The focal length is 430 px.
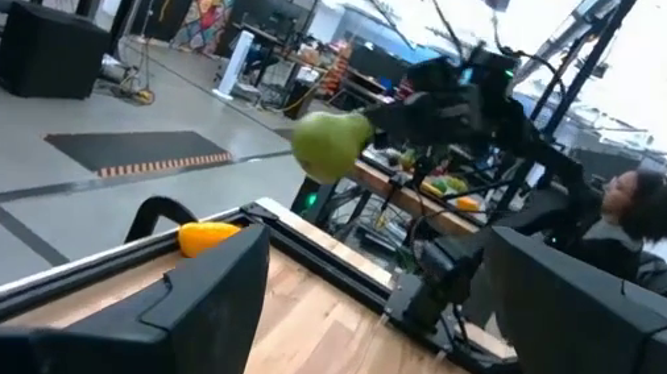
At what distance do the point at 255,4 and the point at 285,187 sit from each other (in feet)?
10.352

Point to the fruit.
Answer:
[332, 141]

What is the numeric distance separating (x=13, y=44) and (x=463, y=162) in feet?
11.009

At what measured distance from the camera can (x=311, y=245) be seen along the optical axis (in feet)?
2.692

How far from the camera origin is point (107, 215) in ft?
7.113

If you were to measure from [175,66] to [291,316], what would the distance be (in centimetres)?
570.7

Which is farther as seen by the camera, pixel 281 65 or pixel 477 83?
pixel 281 65

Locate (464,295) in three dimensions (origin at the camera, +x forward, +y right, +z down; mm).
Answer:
(699, 216, 178)

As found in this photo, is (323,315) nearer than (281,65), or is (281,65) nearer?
(323,315)

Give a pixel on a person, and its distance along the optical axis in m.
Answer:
(636,216), 0.678 m

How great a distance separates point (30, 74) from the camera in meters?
2.872

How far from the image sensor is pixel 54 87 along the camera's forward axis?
3.084 metres

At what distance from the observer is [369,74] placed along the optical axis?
5497 millimetres

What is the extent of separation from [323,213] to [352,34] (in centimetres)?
390.7

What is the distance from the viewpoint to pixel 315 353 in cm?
57.3

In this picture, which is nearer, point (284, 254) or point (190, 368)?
point (190, 368)

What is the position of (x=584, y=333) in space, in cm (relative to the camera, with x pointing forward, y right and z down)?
(6.9, 4.1, 2.4)

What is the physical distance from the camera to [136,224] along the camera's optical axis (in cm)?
66.7

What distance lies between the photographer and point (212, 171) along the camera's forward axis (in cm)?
330.2
